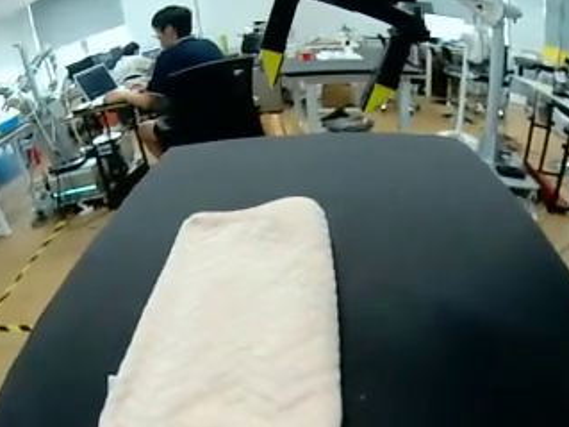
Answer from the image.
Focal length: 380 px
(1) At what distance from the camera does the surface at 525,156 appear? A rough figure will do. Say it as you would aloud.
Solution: two hundred thirty-six centimetres
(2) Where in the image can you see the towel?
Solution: 236,343
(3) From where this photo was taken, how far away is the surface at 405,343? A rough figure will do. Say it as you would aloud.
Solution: thirty-two centimetres
